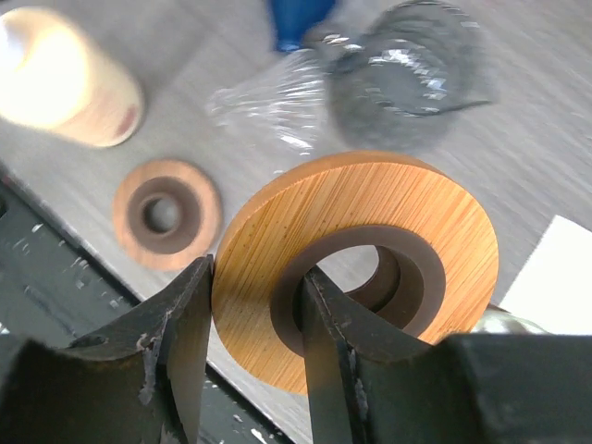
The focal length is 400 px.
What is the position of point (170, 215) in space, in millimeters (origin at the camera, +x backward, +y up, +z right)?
(-350, 5, -113)

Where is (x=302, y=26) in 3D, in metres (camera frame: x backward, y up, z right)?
(-0.324, 0.158, 0.004)

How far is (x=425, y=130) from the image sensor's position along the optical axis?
325 mm

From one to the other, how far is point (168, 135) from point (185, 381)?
0.311 metres

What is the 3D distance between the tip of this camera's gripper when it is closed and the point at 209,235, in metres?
0.211

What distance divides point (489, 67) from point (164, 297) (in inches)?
14.27

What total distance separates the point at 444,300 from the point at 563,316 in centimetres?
28.3

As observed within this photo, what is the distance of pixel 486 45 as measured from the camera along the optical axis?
0.359 meters

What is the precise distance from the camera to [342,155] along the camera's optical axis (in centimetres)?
12.9

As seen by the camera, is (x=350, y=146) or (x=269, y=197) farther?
(x=350, y=146)

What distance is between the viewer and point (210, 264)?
13.6 centimetres

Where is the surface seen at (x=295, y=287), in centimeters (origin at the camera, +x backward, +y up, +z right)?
(-13.5, -2.2, 0.0)

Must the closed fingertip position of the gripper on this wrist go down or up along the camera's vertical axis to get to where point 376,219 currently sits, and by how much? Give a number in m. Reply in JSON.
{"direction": "up", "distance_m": 0.018}

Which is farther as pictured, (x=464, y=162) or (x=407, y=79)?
(x=464, y=162)

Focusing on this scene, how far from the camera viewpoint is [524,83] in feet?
1.178

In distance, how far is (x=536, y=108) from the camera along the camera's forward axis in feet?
1.179

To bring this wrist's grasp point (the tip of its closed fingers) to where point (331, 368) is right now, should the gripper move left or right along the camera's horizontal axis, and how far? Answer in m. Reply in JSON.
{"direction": "right", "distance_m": 0.022}

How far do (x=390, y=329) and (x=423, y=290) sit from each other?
63 millimetres

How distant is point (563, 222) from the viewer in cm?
36.0

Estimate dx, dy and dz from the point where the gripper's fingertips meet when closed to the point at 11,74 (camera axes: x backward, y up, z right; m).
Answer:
(-0.085, 0.109, -0.162)

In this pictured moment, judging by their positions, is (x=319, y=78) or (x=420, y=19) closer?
(x=420, y=19)

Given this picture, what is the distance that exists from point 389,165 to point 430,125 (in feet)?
0.719

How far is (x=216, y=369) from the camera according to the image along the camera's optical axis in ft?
1.197

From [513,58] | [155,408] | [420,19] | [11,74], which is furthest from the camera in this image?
[513,58]

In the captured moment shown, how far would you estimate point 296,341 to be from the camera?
0.146 metres

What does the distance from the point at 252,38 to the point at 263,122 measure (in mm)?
77

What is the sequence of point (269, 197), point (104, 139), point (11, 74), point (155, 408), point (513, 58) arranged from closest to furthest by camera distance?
point (155, 408), point (269, 197), point (11, 74), point (104, 139), point (513, 58)
